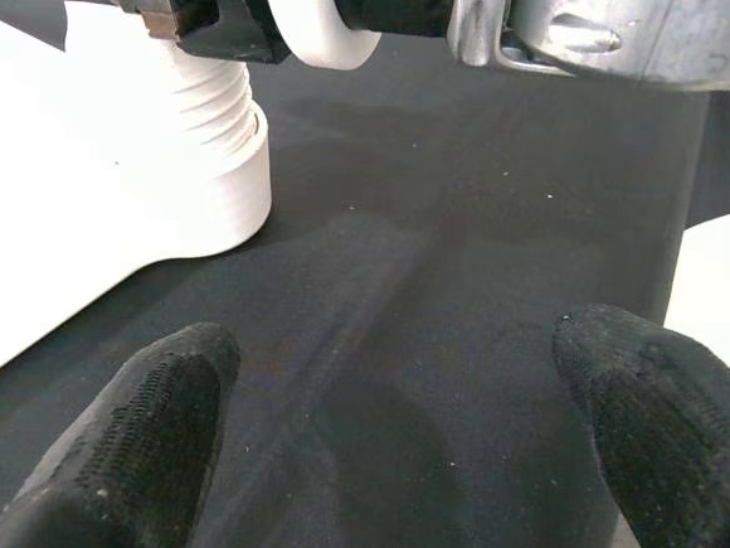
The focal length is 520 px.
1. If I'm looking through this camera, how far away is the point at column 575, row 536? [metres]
Somewhere near 0.136 m.
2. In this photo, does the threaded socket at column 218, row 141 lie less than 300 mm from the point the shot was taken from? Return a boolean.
true
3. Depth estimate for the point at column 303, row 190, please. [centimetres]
I'd estimate 22.0 cm.
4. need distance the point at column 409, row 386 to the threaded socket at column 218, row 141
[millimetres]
roughly 97 mm
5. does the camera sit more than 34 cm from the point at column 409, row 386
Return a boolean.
false
